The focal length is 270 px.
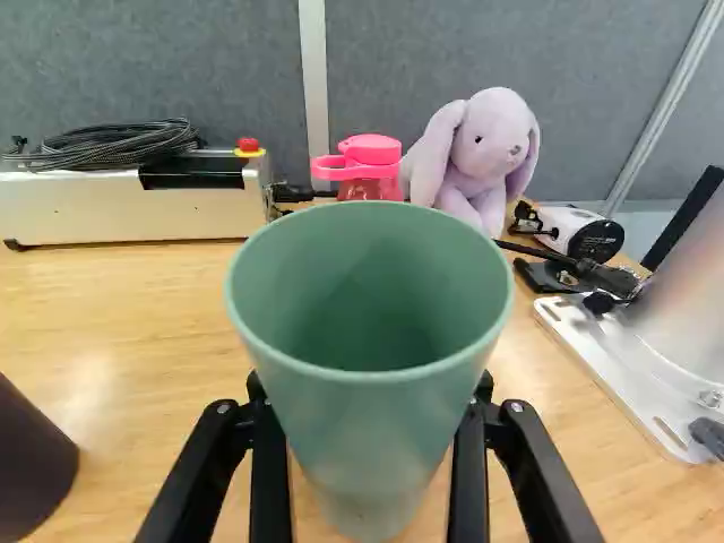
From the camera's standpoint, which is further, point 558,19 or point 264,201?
point 558,19

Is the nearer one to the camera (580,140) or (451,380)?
(451,380)

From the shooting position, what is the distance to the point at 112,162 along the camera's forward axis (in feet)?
1.002

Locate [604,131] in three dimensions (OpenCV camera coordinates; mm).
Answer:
(563, -366, 644)

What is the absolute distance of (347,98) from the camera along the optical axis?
0.485 m

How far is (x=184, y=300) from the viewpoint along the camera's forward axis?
29.2 cm

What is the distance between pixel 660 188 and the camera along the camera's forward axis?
0.790 metres

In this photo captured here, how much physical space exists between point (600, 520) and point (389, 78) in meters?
0.615

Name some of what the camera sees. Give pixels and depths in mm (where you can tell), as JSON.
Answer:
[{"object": "counter", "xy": [136, 311], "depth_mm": 275}, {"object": "green cup", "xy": [371, 441]}, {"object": "pink bottle", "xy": [369, 169], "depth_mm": 208}]

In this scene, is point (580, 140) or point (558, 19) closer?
point (558, 19)

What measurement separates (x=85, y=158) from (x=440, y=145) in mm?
426

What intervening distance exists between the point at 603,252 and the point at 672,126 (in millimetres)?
647

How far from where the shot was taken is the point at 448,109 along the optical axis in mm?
365

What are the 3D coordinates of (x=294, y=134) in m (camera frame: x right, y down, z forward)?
(-0.145, -0.277, 0.503)

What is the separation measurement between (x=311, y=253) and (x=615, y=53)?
825 millimetres

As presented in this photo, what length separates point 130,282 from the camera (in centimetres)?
30.9

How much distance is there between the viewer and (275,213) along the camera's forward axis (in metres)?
0.432

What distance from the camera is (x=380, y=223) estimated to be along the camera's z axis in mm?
110
